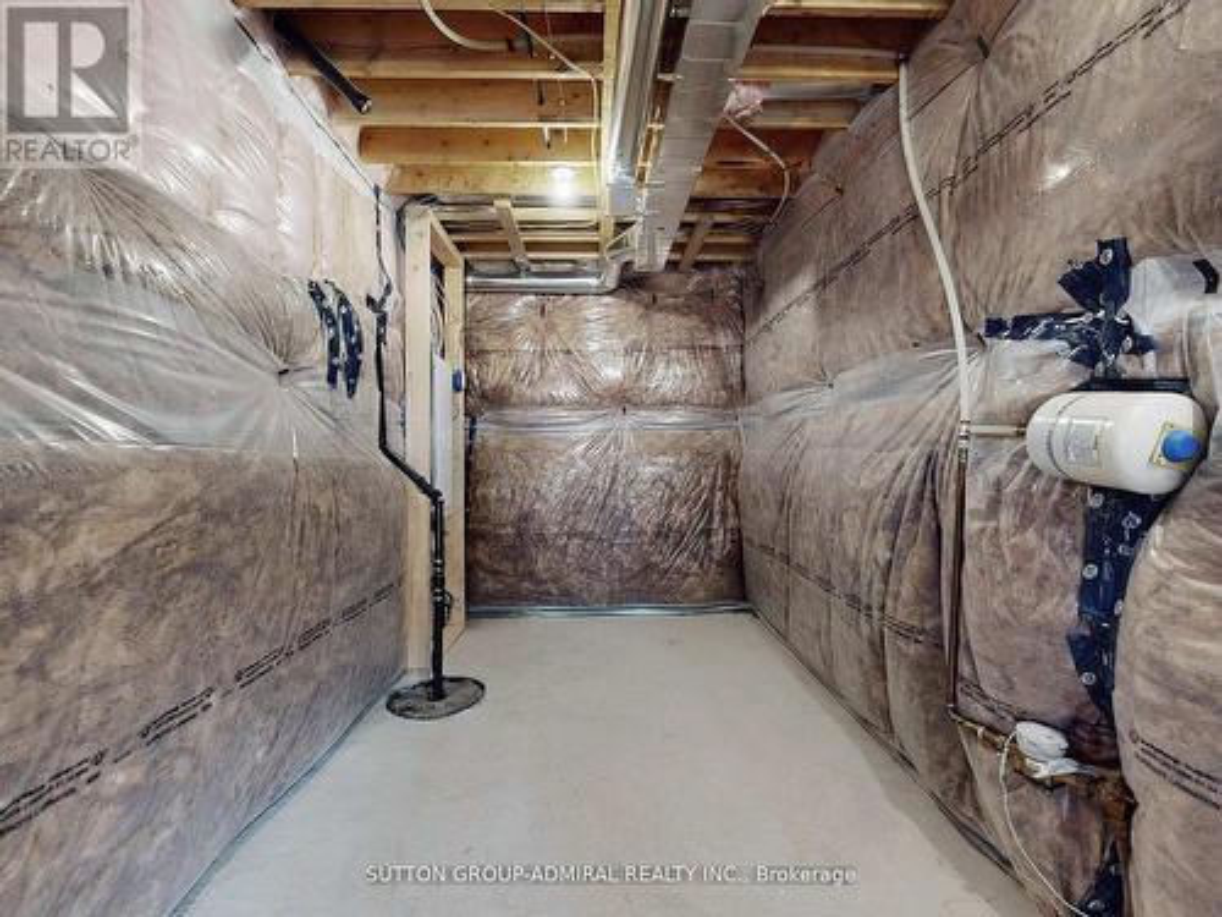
lens-to-wood framing at pixel 421,426 distance	381 cm
lens-to-ceiling beam at pixel 578,187 distance	374 cm
farther from viewpoint the spot at pixel 1147,661 vs the drain pipe at pixel 438,685	the drain pipe at pixel 438,685
the spot at pixel 1211,306 distance from lens	170 cm
depth to the spot at pixel 1198,84	172 cm
the drain pipe at pixel 438,685 / the wood framing at pixel 421,426 distance	125 cm
the spot at pixel 45,30 distance from lens	185 cm
